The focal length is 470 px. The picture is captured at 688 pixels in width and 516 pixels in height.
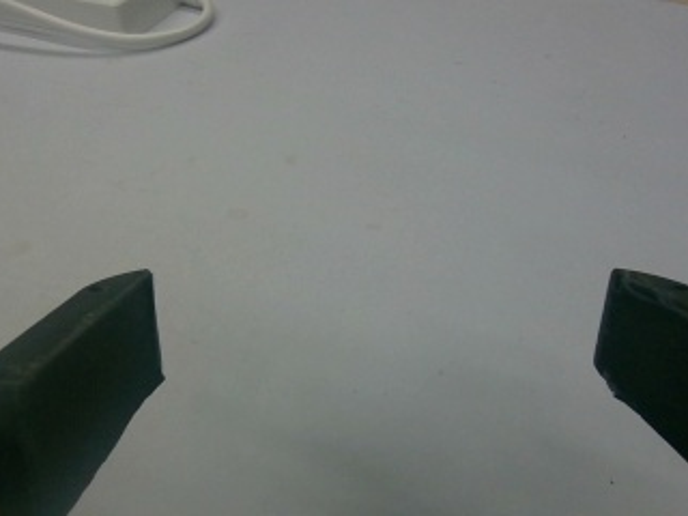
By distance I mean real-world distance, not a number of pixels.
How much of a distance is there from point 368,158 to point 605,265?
120 millimetres

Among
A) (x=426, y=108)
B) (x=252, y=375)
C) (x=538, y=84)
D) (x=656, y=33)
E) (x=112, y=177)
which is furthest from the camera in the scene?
(x=656, y=33)

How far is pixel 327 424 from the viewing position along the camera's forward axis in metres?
0.146

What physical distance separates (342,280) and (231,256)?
0.157 ft

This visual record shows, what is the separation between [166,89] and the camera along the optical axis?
0.288m

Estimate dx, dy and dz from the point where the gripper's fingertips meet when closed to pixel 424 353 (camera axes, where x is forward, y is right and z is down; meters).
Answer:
(0.052, 0.022, 0.027)

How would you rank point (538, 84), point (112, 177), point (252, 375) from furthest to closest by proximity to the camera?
point (538, 84) > point (112, 177) > point (252, 375)

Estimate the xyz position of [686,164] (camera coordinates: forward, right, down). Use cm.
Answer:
(24.8, 18.0, -4.9)

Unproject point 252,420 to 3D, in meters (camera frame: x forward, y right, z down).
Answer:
(0.146, -0.029, 0.051)

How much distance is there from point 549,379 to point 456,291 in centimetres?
4.5

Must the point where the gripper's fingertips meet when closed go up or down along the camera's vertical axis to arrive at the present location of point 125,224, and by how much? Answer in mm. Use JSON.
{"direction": "up", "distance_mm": 21}

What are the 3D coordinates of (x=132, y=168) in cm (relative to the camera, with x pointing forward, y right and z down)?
(23.2, -10.7, -4.5)

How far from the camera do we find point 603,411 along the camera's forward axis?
152 millimetres

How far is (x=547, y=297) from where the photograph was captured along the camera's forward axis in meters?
0.184

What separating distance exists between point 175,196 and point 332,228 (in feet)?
0.253

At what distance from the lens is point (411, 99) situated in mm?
285

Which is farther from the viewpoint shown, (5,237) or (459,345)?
(5,237)

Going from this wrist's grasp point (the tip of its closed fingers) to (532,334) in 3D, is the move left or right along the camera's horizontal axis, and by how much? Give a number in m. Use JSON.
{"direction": "right", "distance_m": 0.062}

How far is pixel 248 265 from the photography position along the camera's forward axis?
0.189 meters

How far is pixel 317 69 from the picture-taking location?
1.014 feet

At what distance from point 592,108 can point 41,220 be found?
305 millimetres

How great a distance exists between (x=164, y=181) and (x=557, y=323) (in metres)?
0.185

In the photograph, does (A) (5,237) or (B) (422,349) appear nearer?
(B) (422,349)

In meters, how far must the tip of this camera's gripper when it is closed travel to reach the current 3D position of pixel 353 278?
0.075

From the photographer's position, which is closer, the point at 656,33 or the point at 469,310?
the point at 469,310

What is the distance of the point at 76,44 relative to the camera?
0.328 metres

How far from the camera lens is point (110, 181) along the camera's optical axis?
8.84 inches
